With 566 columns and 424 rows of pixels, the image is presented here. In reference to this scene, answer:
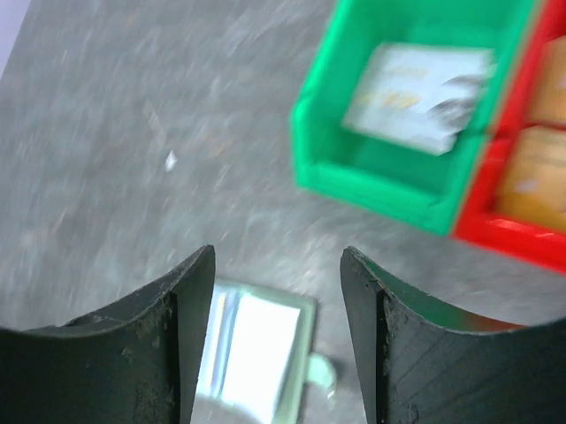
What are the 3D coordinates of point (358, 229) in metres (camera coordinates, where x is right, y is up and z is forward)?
(0.064, -0.013, 0.287)

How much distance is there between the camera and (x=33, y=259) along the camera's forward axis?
1.473 feet

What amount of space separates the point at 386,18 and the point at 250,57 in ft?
0.478

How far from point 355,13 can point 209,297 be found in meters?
0.222

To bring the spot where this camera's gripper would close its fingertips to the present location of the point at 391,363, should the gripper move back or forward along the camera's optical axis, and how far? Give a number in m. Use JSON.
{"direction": "back", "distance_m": 0.066}

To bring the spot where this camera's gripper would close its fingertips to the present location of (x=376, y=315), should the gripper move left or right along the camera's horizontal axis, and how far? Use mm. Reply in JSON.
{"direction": "right", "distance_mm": 28}

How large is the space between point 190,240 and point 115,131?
0.189m

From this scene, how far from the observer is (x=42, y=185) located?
1.538 ft

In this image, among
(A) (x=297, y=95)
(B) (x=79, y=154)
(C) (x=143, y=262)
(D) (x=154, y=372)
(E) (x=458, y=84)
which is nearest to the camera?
(D) (x=154, y=372)

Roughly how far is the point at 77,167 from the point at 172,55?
0.621ft

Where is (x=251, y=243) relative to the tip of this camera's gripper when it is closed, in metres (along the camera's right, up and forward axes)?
(-0.026, -0.011, 0.175)

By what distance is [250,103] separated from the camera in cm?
35.4

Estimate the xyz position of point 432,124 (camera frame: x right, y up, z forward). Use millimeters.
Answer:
(113, 66, 257)

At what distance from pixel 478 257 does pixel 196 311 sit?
217mm

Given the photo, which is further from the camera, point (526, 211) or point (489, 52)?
point (489, 52)

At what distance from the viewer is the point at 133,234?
15.21 inches

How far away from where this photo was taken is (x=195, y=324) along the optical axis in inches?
4.49

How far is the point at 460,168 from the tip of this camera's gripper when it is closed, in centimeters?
12.3

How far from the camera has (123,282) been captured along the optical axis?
1.246ft

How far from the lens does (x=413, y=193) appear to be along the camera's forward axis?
0.757 ft

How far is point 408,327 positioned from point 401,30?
0.290 meters

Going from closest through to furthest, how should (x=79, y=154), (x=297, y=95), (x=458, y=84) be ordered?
(x=458, y=84) → (x=297, y=95) → (x=79, y=154)

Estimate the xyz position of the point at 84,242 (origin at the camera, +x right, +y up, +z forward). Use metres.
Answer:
(-0.238, -0.035, 0.416)

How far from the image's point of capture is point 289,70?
1.122 ft

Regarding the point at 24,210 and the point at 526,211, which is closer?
the point at 526,211

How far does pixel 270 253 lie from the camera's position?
315 millimetres

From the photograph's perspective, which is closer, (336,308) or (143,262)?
(336,308)
